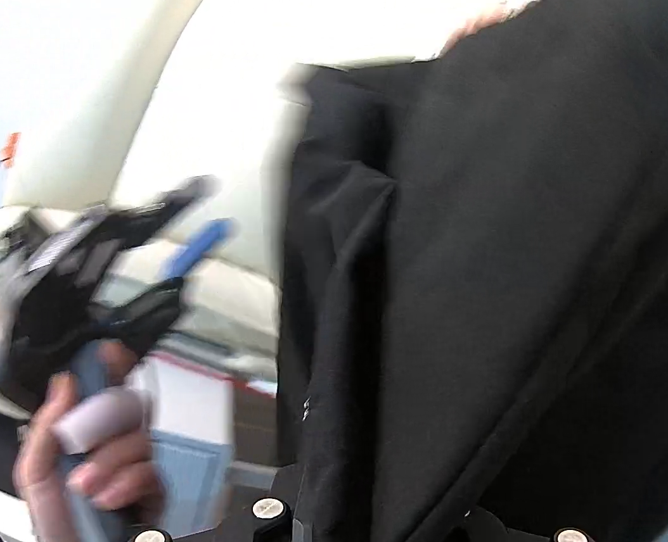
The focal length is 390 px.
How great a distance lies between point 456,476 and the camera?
0.06m

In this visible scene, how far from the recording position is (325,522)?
7.6 cm

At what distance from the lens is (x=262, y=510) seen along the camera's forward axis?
0.271 feet

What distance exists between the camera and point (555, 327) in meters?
0.06

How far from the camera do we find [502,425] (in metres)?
0.06

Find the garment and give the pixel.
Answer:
(523, 256)

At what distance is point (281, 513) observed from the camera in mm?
81

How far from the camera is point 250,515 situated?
0.08 m

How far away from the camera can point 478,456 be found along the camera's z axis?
0.06 meters
